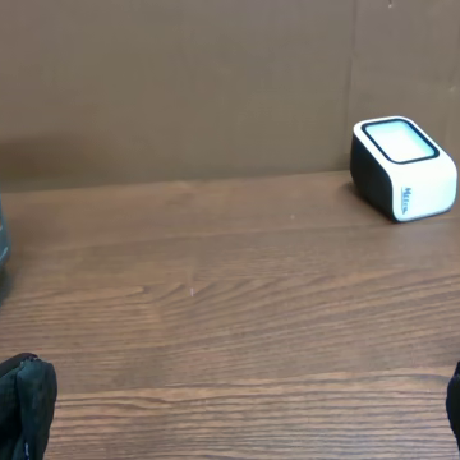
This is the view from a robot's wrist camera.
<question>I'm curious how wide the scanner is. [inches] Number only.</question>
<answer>4.9</answer>
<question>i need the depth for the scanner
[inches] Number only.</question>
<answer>18.4</answer>
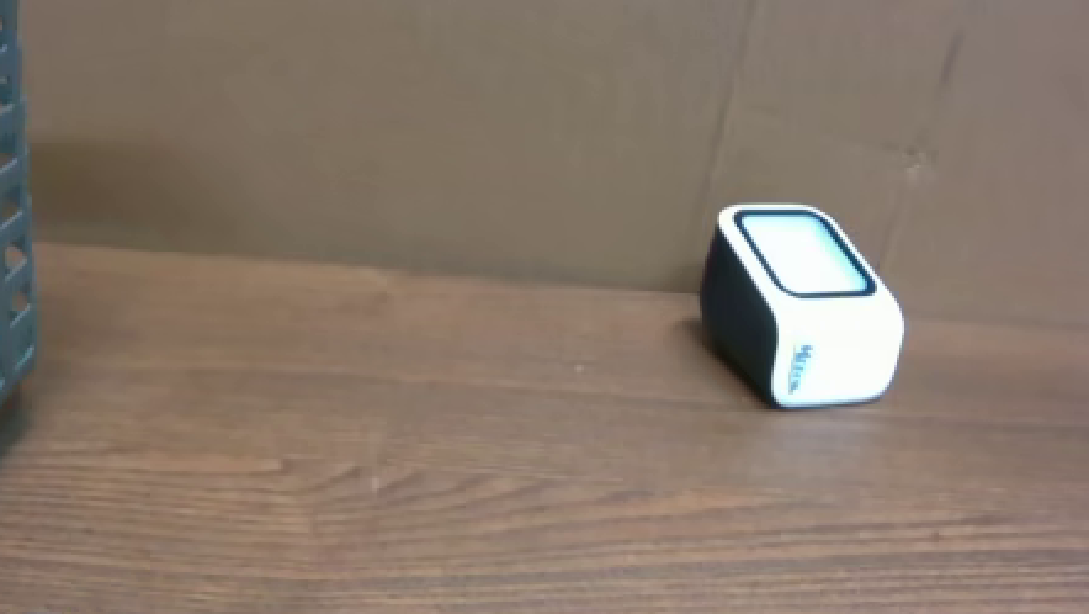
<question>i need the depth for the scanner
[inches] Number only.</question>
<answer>18.3</answer>
